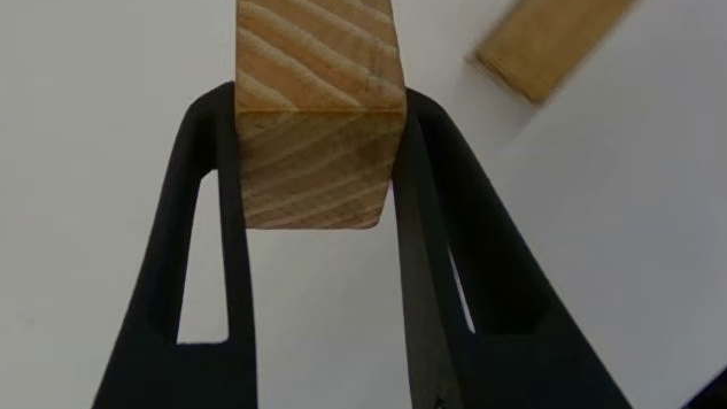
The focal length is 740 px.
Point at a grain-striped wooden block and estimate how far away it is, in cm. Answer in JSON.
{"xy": [318, 70], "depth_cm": 11.6}
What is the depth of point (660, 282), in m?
0.30
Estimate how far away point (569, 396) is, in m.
0.07
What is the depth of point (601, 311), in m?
0.30
